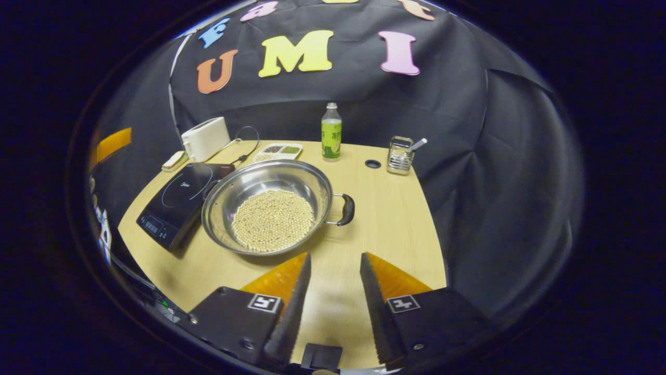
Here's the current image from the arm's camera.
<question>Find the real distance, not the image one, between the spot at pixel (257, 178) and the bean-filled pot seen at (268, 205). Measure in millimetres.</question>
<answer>Around 88 millimetres, point to point.</answer>
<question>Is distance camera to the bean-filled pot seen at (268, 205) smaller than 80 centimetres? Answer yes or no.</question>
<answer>Yes.</answer>
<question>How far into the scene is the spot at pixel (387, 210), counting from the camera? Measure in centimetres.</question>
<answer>Around 38.1 centimetres.</answer>
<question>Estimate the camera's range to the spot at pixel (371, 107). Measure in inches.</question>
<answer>Looks like 25.3 inches.</answer>
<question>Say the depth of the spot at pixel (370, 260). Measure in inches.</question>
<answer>Close to 5.0 inches.</answer>
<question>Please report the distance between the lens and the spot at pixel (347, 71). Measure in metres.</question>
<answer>The depth is 0.538 metres.</answer>
